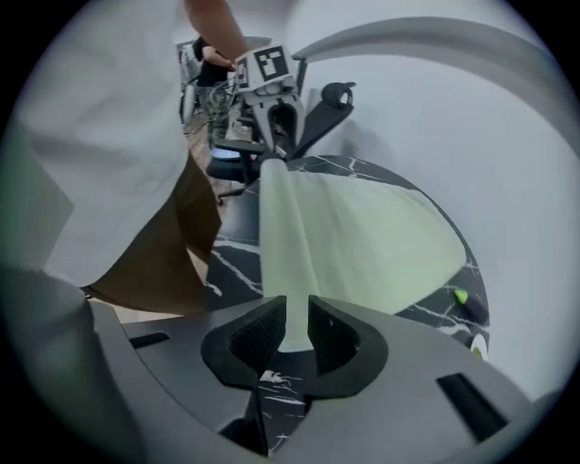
camera to point (x=401, y=231) distance pls
Give it in centimetres. Roughly is fine. Leave out the unit. 26
So how far is point (x=209, y=284) from point (x=409, y=241) (centimetres)? Roughly is fine. Leave out the unit. 37
Looking at this photo, what's the depth of point (x=409, y=241) (centimetres)? Roughly is fine. Leave out the unit. 25
what's the real distance point (x=314, y=212) to point (x=401, y=231)
Give it in centimetres. Roughly is fine. Leave out the unit. 20
Depth of point (x=209, y=284) from the viewer (centimetres)? Roughly is fine. Leave out the unit. 15
Is the camera more than 19 cm away from point (x=314, y=212)? Yes or no? yes
